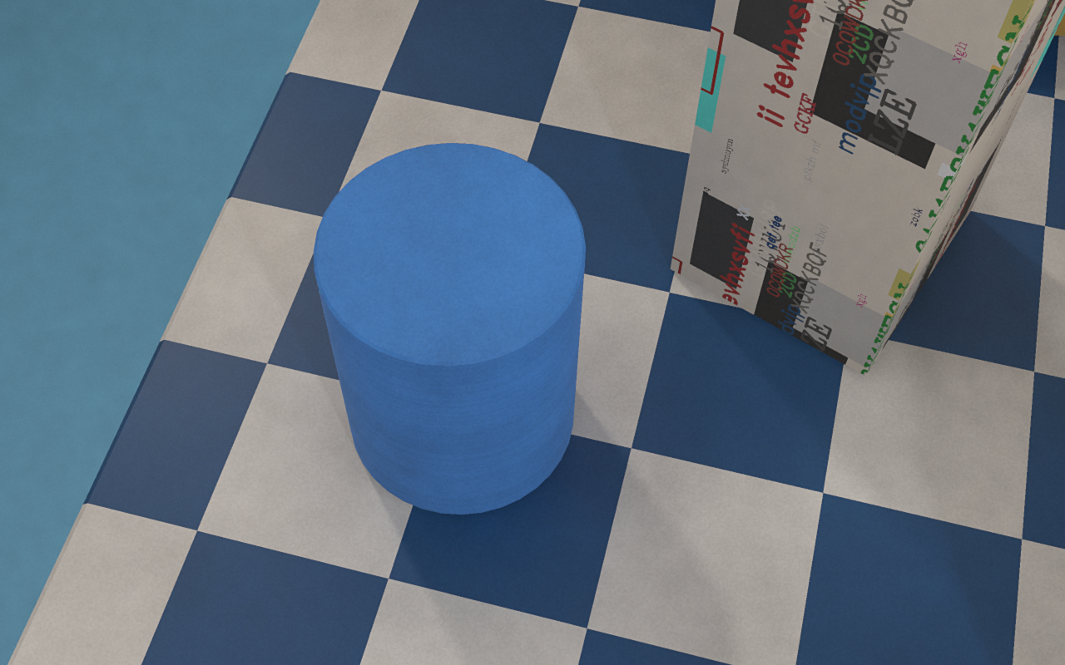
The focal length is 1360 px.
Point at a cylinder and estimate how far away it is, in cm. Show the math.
Position in the image: (454, 322)
Endpoints: (325, 319), (579, 336)
Apparent size = sqrt((579 - 325)^2 + (336 - 319)^2) = 255 px
Physical size ≈ 5.9 cm
Depth = focal length * physical size / apparent size = 1360 * 5.9 / 255 = 31.5 cm
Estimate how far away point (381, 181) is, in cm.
31.9
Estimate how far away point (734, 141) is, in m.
0.342
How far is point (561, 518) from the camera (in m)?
0.361
